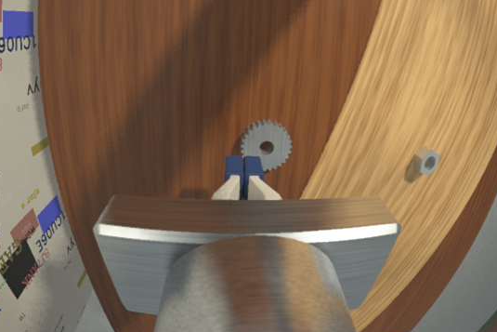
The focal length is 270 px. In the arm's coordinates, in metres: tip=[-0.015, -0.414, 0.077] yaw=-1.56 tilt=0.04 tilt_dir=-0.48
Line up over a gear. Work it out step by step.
Gear: pixel (267, 134)
Where the gripper would land: (238, 147)
Gap right in the image ≈ 0.021 m
Gap up in the image ≈ 0.016 m
Image right, in the arm's axes = (cos(yaw), sin(yaw)) = (cos(-1.56), sin(-1.56)) = (0.011, -1.000)
Image up, in the arm's axes = (-sin(yaw), cos(yaw)) = (1.000, 0.011)
Move = gap right · image right + gap up · image up = 0.021 · (0.011, -1.000) + 0.016 · (1.000, 0.011) = (0.016, -0.021) m
New position = tip + move = (-0.015, -0.414) + (0.016, -0.021) = (0.001, -0.435) m
Length of the move = √(0.016² + (-0.021)²) = 0.026 m
Already lined up (within 0.02 m)? 0.026 ≥ 0.02, so no
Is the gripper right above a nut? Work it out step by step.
Nut: pixel (429, 164)
Where the gripper would land: (238, 147)
Gap right in the image ≈ 0.204 m
Gap up in the image ≈ -0.017 m
Image right, in the arm's axes = (cos(yaw), sin(yaw)) = (cos(-1.56), sin(-1.56)) = (0.011, -1.000)
Image up, in the arm's axes = (-sin(yaw), cos(yaw)) = (1.000, 0.011)
Move = gap right · image right + gap up · image up = 0.204 · (0.011, -1.000) + (-0.017) · (1.000, 0.011) = (-0.015, -0.204) m
New position = tip + move = (-0.015, -0.414) + (-0.015, -0.204) = (-0.030, -0.618) m
Length of the move = √((-0.015)² + (-0.204)²) = 0.205 m
Lined up (within 0.02 m)? 0.205 ≥ 0.02, so no
